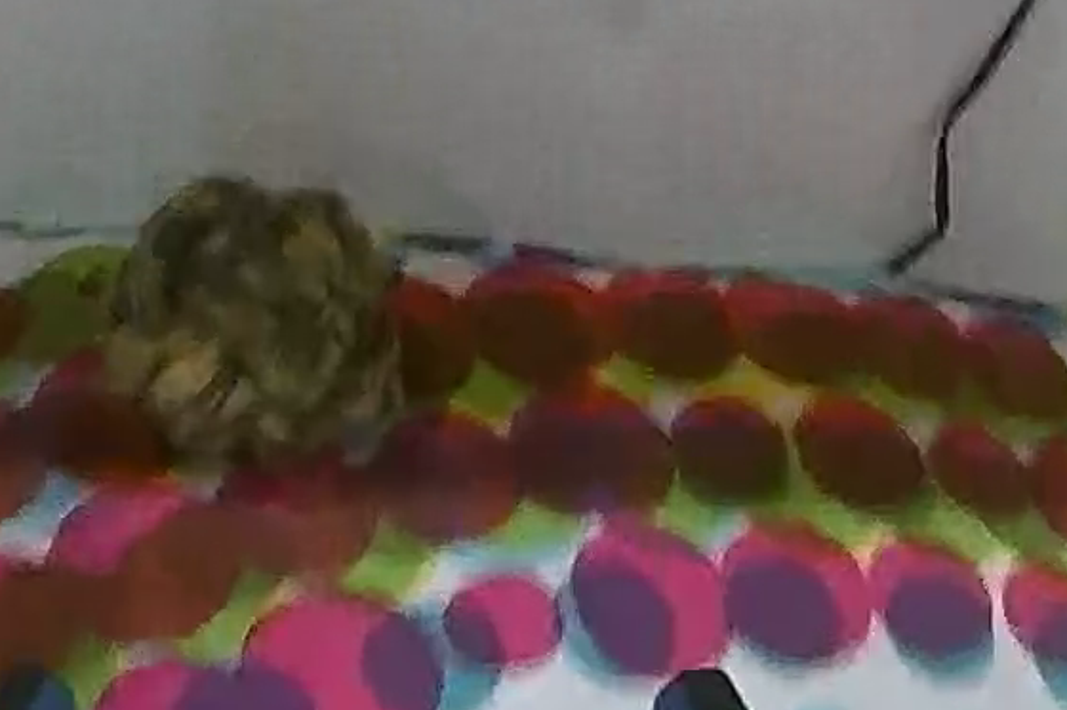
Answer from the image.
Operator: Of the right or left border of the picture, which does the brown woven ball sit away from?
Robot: Right.
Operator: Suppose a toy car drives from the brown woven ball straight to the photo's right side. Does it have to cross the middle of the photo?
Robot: Yes.
